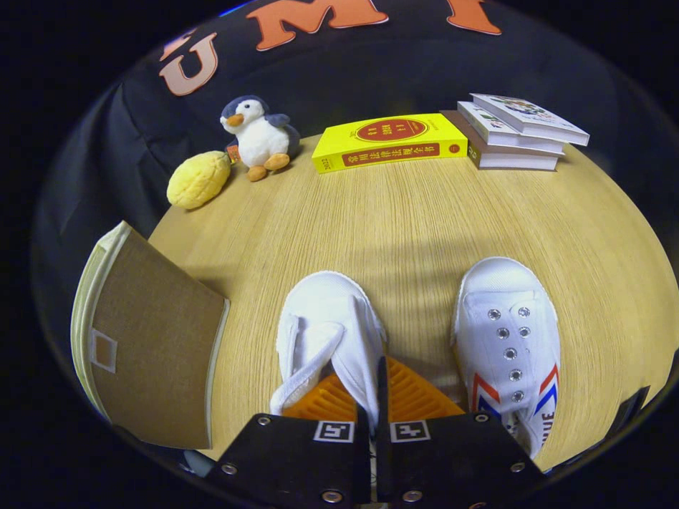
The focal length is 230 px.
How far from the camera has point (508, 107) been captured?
260mm

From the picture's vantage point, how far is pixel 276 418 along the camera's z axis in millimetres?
66

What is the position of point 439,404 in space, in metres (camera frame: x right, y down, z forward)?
(0.041, 0.076, 0.076)

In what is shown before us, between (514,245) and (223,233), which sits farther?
(223,233)

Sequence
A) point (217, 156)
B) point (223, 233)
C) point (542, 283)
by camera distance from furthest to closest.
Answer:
point (217, 156), point (223, 233), point (542, 283)

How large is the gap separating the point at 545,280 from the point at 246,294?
1.113 feet

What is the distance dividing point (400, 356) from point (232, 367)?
0.184 metres

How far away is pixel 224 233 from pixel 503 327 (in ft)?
1.381

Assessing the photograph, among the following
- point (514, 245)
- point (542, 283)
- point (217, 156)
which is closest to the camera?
point (542, 283)

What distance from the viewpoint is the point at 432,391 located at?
87 millimetres

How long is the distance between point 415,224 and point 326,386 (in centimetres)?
22.2

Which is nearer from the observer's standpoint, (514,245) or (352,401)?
(352,401)

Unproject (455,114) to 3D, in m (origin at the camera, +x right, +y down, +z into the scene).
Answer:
(0.232, -0.352, 0.374)

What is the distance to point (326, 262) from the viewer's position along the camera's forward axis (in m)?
0.267

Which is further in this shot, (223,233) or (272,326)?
(223,233)

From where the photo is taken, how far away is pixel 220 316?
0.842 ft

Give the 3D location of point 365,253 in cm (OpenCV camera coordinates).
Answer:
(2.9, -0.2, 25.8)

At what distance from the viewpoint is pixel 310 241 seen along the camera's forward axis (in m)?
0.297

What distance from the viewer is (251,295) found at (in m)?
0.272

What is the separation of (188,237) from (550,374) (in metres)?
0.592

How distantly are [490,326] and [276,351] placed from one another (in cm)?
19.6

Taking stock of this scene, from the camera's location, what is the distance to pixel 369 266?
0.804 feet

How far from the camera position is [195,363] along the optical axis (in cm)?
20.0
